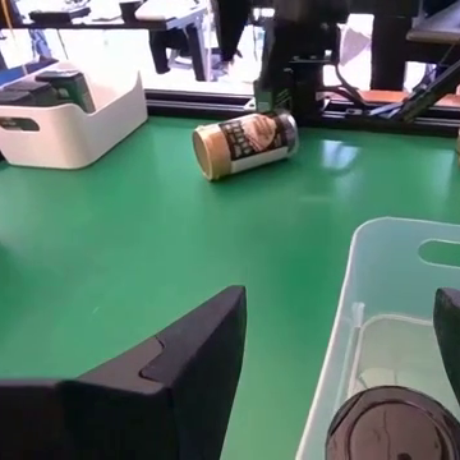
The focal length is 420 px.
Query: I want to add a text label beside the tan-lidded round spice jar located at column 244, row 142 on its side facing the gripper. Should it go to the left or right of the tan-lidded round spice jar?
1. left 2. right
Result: 2
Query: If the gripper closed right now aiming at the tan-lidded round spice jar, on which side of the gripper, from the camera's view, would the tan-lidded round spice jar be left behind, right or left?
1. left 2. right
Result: 1
